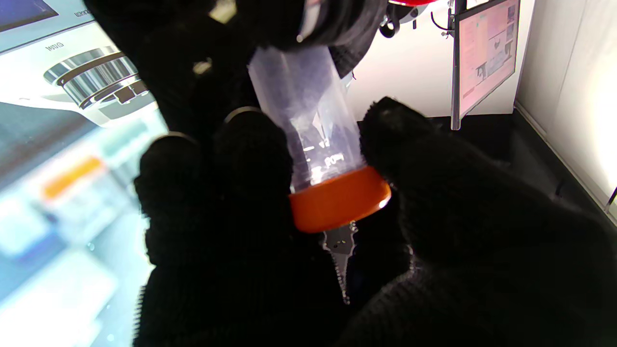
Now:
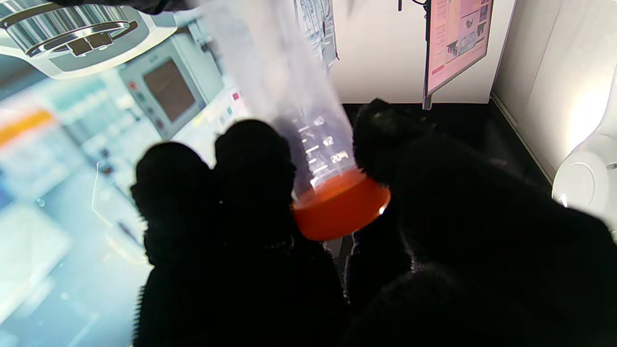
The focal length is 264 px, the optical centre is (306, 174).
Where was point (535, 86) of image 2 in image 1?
[563, 95]
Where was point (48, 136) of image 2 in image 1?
[97, 181]
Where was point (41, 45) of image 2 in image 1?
[92, 97]
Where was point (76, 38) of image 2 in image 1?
[121, 87]
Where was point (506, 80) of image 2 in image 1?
[531, 90]
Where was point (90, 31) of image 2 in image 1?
[134, 79]
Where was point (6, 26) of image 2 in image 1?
[62, 83]
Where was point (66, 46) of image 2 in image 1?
[113, 95]
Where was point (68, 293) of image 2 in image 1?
[113, 334]
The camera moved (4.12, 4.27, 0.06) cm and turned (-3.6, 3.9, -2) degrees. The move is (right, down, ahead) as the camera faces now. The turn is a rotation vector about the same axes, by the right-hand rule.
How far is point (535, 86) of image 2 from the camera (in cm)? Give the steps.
Same point in image 1: (563, 95)
Lens distortion: small
Corrected for the turn = (563, 95) rotated by (3.6, -3.9, 2) degrees = (537, 90)
Shift in y = 90 − 86 = 4 px, too small to triangulate
Depth by eye ≈ 282.2 cm
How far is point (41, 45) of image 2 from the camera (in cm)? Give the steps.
Same point in image 1: (92, 97)
Lens distortion: too large to triangulate
Depth by eye ≈ 52.4 cm
